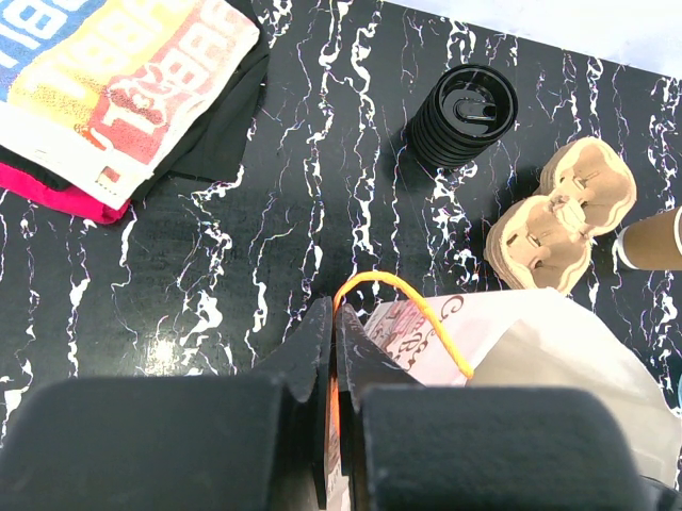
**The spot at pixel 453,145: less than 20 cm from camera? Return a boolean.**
False

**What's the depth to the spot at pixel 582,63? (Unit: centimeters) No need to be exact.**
59 cm.

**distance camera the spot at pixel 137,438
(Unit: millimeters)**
31 mm.

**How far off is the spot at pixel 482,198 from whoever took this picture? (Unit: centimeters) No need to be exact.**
52 cm.

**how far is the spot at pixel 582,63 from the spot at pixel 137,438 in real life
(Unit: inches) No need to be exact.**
29 in.

